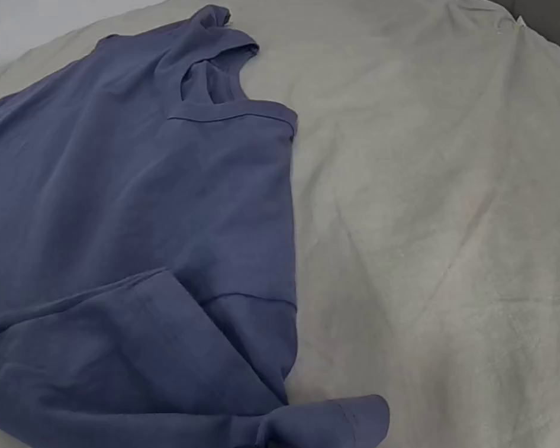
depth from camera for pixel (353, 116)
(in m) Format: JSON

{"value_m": 0.254}

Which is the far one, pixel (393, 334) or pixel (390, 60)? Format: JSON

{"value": "pixel (390, 60)"}

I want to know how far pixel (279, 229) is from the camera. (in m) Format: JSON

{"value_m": 0.181}

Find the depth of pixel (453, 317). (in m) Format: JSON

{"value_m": 0.143}

